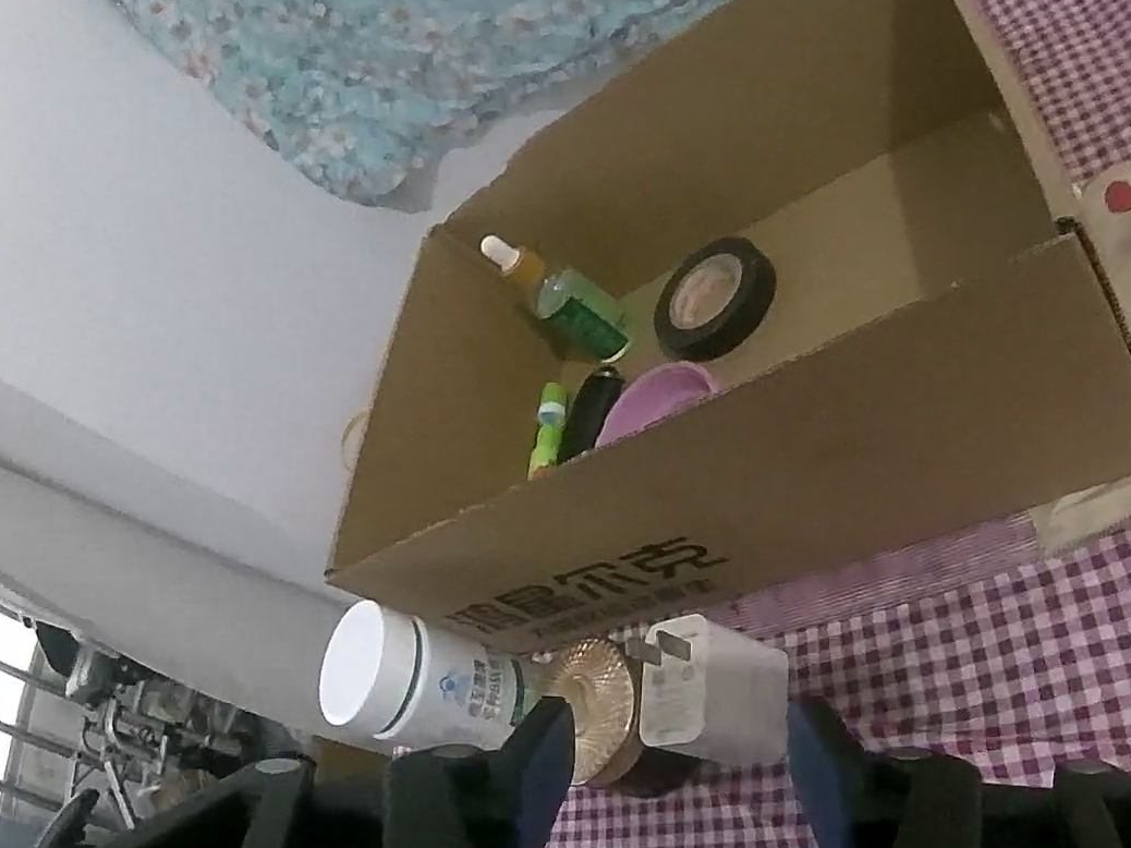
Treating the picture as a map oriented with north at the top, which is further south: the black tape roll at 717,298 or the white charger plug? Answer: the white charger plug
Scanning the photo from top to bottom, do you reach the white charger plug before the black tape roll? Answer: no
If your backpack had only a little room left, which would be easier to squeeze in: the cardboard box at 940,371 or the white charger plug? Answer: the white charger plug
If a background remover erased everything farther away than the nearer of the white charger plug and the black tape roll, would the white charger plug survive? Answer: yes
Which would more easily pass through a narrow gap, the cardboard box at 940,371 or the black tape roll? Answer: the black tape roll
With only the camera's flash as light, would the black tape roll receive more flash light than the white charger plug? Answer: no
